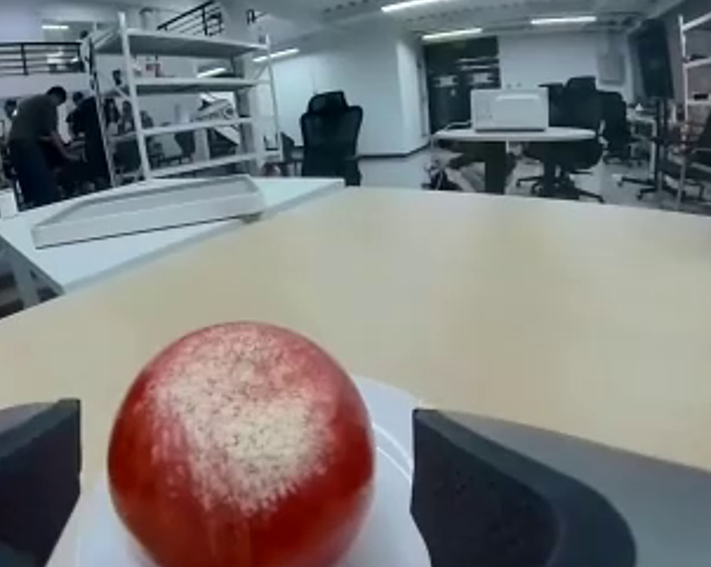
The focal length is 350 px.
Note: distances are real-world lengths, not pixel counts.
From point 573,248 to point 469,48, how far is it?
6213mm

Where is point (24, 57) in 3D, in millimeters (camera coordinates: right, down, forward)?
(-6598, -4743, 4353)

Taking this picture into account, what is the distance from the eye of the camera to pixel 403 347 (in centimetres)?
22.4

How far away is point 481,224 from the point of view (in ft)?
1.43

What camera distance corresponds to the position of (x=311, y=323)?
249 millimetres

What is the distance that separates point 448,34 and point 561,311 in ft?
20.78

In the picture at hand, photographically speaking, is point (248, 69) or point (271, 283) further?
point (248, 69)

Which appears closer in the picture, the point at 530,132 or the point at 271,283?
the point at 271,283

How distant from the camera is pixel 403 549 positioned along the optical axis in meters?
0.11

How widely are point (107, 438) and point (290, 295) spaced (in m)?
0.17

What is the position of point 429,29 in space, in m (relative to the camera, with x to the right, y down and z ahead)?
(1.405, -3.917, 5.011)

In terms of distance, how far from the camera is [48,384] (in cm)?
16.7

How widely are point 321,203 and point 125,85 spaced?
2830 millimetres

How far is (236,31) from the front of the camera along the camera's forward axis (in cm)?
357.3

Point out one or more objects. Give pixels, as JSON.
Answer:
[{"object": "red apple", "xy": [241, 459]}]

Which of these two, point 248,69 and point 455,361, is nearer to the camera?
point 455,361

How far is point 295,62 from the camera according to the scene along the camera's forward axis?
4.92 metres

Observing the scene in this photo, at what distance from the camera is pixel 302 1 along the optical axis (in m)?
4.29
